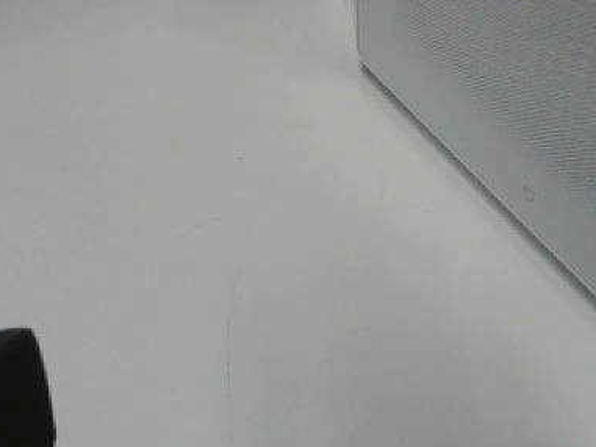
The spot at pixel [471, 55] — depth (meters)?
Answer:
Its depth is about 0.415 meters.
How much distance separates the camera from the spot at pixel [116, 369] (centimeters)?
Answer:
Depth: 40.9 centimeters.
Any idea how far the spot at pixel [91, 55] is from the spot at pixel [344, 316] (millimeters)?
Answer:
Straight line: 294 millimeters.
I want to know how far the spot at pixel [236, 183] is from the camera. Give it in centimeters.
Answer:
48.7 centimeters from the camera.
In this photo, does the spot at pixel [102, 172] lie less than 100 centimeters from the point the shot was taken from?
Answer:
Yes
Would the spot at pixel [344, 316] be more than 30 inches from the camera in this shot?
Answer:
No
